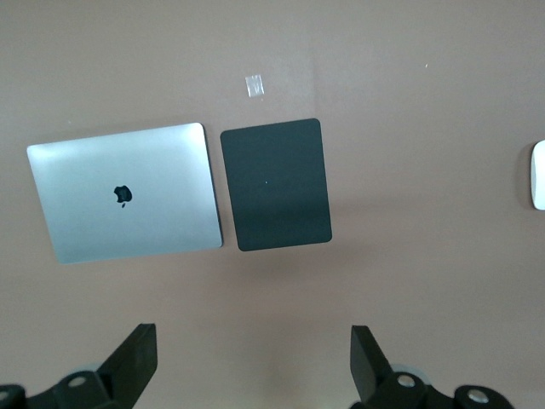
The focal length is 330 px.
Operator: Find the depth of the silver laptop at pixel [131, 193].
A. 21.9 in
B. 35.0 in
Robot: A. 21.9 in
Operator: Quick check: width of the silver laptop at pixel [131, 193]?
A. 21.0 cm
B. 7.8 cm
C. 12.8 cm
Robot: A. 21.0 cm
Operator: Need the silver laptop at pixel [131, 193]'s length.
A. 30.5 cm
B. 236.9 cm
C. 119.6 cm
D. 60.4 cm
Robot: A. 30.5 cm
